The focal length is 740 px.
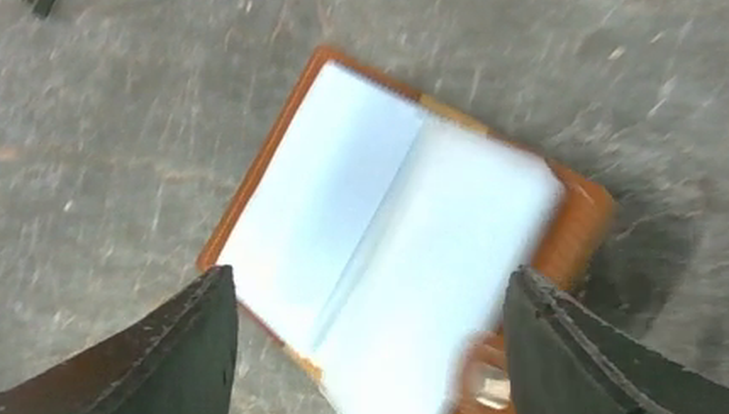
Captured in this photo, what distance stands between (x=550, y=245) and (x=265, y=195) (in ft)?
0.420

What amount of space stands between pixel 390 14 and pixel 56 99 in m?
0.242

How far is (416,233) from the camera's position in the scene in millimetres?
217

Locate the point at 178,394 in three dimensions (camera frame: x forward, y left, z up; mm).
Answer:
(104, 26, -26)

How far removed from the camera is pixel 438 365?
0.194 m

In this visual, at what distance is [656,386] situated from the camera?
0.085 m

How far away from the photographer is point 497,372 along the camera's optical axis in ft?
0.596

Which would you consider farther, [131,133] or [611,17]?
[131,133]

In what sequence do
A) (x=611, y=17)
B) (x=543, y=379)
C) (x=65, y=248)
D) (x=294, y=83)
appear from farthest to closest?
(x=65, y=248)
(x=294, y=83)
(x=611, y=17)
(x=543, y=379)

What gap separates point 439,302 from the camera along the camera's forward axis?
200 millimetres

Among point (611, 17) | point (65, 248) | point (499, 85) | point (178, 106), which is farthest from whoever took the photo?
point (65, 248)

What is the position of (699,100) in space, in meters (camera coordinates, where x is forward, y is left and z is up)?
(0.195, -0.091, 0.029)

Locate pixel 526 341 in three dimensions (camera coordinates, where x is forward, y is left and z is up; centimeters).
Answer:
(12.4, -2.8, -2.3)

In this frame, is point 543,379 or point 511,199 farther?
point 511,199

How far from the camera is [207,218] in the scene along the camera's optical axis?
316 millimetres

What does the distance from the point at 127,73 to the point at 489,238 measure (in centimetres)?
25.5

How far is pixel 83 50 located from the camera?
41.6cm

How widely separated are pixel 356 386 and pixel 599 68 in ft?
0.387

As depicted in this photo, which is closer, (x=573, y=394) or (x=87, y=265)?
(x=573, y=394)

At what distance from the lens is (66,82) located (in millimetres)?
421

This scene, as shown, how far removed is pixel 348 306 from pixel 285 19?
0.138 meters

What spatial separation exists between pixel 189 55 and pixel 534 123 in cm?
19.0

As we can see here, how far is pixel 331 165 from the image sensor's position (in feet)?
0.864
